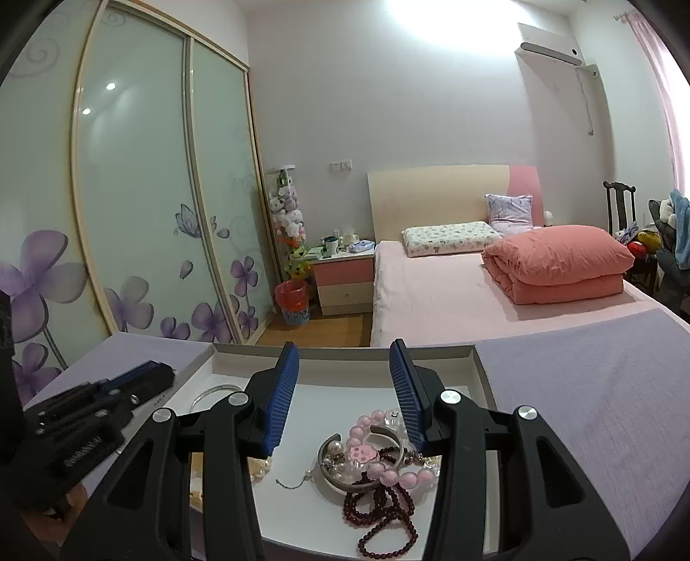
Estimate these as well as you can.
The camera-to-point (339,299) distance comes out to 2.0 m.
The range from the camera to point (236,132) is 1.7 m.
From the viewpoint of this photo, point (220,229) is 1.5 m away.
